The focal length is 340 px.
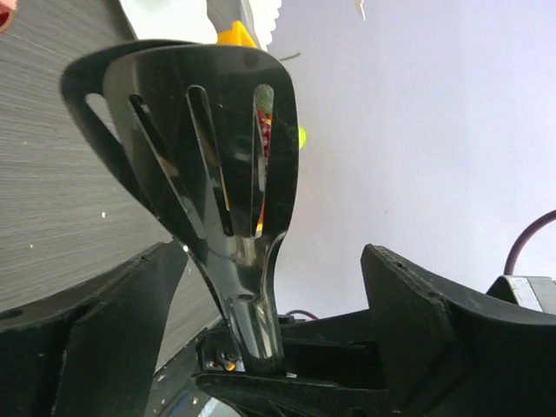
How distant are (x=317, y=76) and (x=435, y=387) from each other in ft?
2.716

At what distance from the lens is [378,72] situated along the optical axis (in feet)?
2.600

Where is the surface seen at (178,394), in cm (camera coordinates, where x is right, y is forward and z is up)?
(-12.9, 43.5, -23.8)

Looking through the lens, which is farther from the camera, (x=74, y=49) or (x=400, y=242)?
(x=400, y=242)

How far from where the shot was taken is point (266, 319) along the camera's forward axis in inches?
5.63

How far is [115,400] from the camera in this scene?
9.0cm

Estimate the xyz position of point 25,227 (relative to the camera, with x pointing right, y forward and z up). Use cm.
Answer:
(-18.8, 25.1, -1.3)

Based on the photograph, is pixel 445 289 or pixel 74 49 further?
pixel 74 49

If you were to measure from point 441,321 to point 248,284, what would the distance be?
0.066m

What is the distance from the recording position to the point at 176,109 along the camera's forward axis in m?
0.082

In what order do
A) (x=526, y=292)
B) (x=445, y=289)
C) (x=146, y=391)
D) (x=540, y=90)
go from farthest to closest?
(x=540, y=90) → (x=526, y=292) → (x=146, y=391) → (x=445, y=289)

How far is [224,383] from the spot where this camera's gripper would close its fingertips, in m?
0.072

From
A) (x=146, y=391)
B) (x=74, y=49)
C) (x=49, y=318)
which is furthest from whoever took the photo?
(x=74, y=49)

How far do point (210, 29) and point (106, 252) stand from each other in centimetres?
41.8

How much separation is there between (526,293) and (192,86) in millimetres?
167

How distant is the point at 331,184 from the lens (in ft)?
2.722

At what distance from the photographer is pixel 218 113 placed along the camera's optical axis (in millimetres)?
83

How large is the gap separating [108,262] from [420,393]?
0.317m

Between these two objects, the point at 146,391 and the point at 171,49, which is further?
the point at 146,391

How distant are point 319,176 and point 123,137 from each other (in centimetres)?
76.4

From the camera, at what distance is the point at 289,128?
0.284 ft

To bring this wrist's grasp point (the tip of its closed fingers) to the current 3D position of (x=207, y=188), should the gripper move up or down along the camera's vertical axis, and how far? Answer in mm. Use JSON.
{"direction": "up", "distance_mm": 24}

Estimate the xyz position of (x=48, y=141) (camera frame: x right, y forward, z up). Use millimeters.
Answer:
(-187, 273, 56)

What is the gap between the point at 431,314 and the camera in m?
0.086

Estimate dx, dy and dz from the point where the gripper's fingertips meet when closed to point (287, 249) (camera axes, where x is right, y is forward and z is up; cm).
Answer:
(2.4, 71.2, -8.1)

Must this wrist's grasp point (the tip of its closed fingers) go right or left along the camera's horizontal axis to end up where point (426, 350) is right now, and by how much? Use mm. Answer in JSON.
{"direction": "right", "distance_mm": 42}

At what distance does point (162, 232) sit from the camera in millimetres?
429
